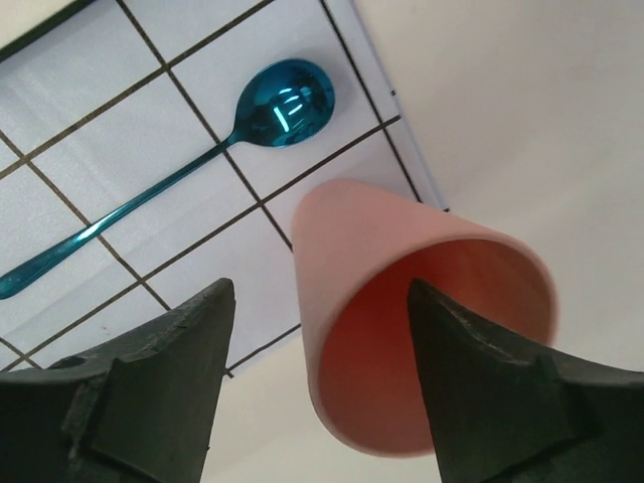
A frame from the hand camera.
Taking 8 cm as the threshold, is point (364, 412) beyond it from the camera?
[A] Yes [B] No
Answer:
[A] Yes
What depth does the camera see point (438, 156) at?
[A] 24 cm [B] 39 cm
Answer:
[A] 24 cm
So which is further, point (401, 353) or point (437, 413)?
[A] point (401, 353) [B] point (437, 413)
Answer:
[A] point (401, 353)
